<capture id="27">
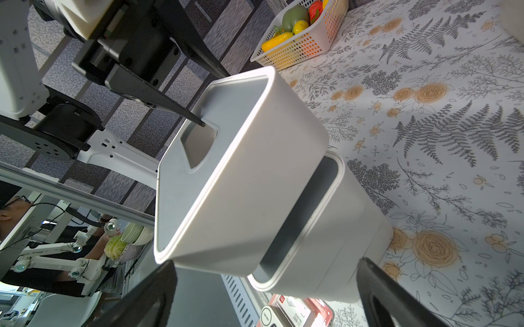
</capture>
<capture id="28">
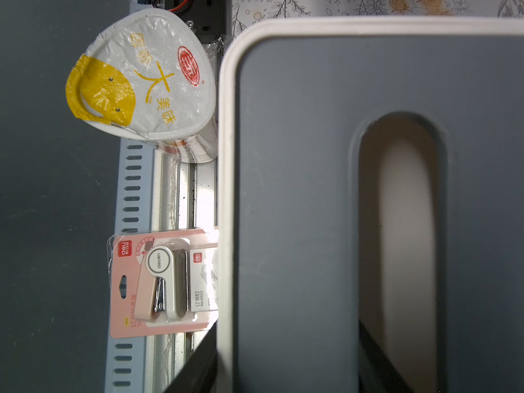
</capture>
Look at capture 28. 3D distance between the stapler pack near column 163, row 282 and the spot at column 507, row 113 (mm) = 252
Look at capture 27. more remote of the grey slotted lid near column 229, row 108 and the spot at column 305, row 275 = spot at column 305, row 275
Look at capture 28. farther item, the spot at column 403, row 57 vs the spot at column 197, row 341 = spot at column 197, row 341
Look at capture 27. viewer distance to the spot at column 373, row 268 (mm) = 87
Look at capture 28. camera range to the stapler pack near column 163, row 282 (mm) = 217
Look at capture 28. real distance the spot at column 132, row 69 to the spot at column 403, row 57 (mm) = 173
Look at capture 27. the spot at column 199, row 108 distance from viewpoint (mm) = 212
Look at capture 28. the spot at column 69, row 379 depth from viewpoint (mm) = 241
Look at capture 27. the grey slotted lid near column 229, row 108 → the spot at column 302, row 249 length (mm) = 114
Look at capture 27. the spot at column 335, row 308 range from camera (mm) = 255
